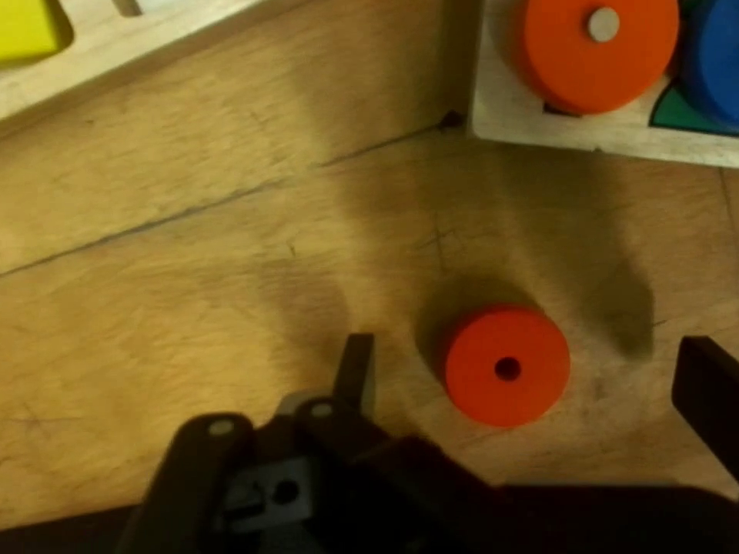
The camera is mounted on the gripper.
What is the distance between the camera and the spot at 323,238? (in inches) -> Approximately 6.3 in
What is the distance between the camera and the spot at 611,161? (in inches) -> Approximately 6.0 in
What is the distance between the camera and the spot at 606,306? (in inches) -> Approximately 6.3 in
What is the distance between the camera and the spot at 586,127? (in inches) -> Approximately 5.4 in
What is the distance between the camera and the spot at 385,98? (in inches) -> Approximately 6.0 in
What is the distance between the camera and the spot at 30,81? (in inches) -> Approximately 5.6 in
